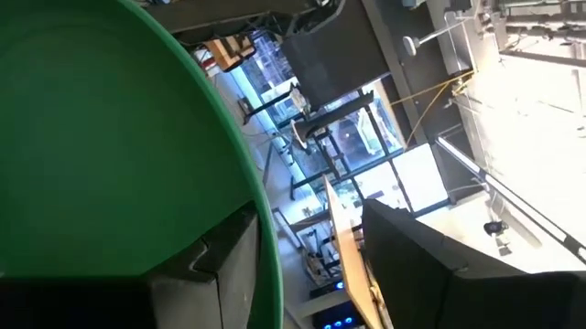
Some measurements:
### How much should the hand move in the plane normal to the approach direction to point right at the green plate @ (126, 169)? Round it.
0.09 metres left / 0.00 metres up

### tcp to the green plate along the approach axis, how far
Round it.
0.04 metres

